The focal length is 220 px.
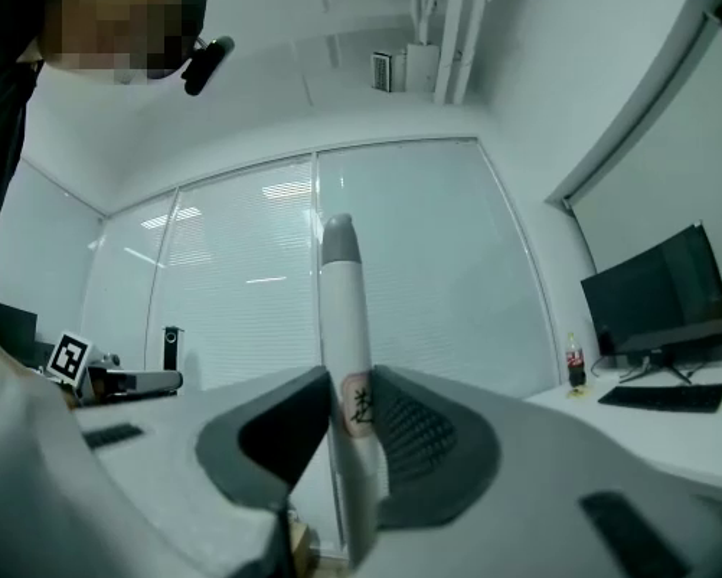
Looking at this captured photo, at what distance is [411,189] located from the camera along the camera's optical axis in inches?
45.56

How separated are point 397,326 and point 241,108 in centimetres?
237.4

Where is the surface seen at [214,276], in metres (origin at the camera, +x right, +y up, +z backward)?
(-0.859, 0.060, -1.131)

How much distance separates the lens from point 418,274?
1.042 m

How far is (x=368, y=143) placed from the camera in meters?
1.246

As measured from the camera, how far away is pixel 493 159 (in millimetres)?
1154

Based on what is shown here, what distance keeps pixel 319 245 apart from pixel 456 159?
3.395 feet

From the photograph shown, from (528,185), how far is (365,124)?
1.191 metres

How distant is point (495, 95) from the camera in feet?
3.738

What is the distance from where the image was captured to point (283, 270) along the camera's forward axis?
110.1cm

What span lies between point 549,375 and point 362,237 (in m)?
1.199

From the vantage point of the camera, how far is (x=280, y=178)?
1.258 m

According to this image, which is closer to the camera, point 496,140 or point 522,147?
point 522,147

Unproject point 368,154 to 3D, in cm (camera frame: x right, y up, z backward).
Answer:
(4.9, 86.0, -124.2)

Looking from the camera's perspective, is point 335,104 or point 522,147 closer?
point 522,147

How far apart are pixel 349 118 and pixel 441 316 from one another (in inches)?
59.32

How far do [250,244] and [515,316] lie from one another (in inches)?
57.91

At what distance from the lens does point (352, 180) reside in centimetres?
120.3

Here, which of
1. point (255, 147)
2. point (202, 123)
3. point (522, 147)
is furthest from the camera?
point (202, 123)

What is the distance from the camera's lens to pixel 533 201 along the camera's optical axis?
106.1cm

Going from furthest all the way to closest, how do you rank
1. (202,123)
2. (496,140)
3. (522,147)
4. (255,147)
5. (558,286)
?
(202,123)
(255,147)
(496,140)
(522,147)
(558,286)

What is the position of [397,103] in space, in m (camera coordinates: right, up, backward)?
(0.295, 1.461, -1.351)

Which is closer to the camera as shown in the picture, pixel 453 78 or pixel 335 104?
pixel 453 78
